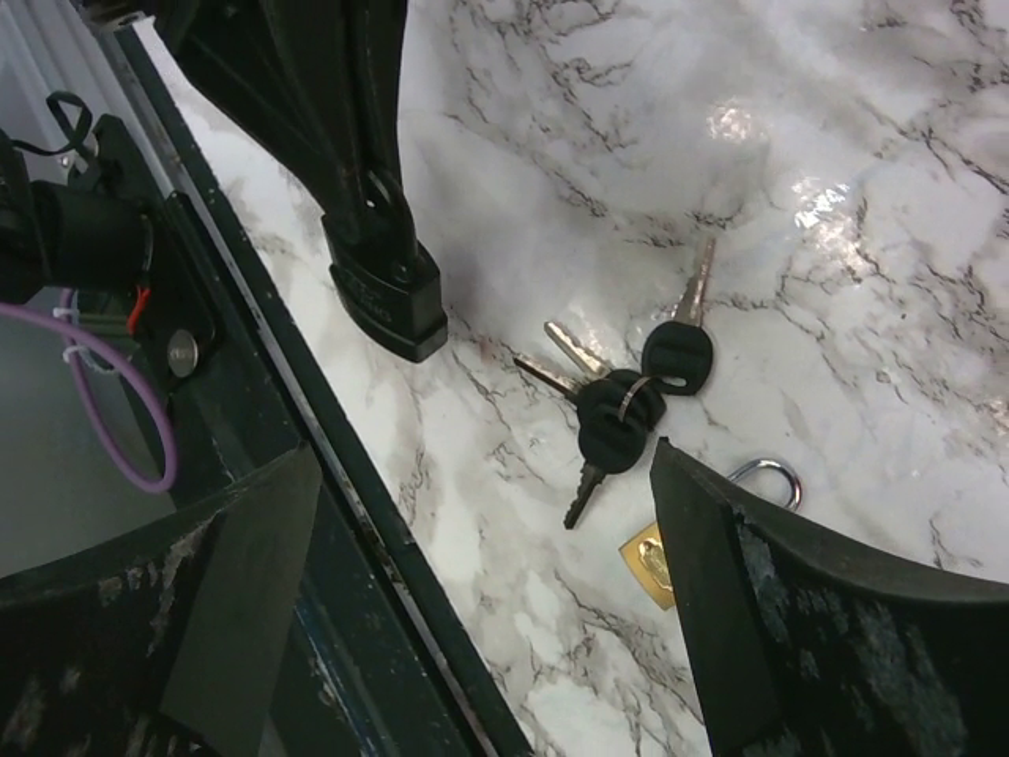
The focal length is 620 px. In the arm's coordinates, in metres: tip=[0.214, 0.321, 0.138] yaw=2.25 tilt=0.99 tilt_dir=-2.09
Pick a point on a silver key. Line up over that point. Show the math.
Silver key: pixel (688, 314)
Where the gripper would land: (624, 436)
Gap right in the picture ~ 0.023 m
Gap up in the picture ~ 0.047 m
Picture right, in the arm's axes = (cos(yaw), sin(yaw)) = (cos(2.25), sin(2.25)) = (-0.628, 0.778)
Picture up, in the arm's axes = (-sin(yaw), cos(yaw)) = (-0.778, -0.628)
Move = gap right * picture right + gap up * picture up = 0.023 * (-0.628, 0.778) + 0.047 * (-0.778, -0.628) = (-0.051, -0.012) m
Goal = tip + move = (0.214, 0.321) + (-0.051, -0.012) = (0.163, 0.309) m
Distance to move = sqrt((-0.051)**2 + (-0.012)**2) = 0.052 m
Lined up before moving (within 0.02 m)? 0.052 >= 0.02, so no
